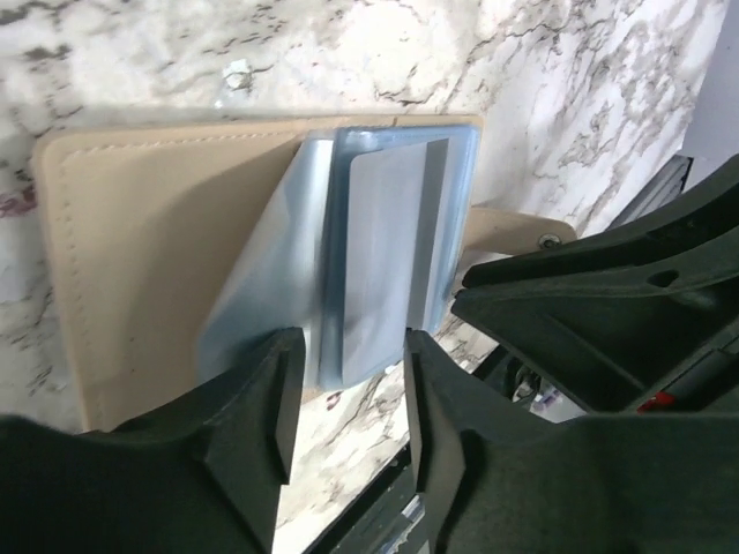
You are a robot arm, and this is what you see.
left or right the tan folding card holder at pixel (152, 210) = left
